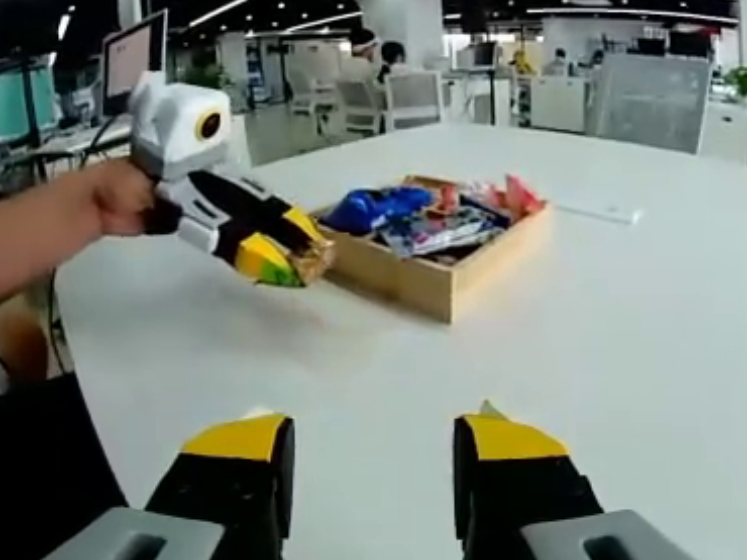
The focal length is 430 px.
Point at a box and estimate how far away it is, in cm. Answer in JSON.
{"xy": [418, 286], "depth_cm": 33.3}
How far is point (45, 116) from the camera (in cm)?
128.7
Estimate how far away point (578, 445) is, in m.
0.192
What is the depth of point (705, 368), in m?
0.220
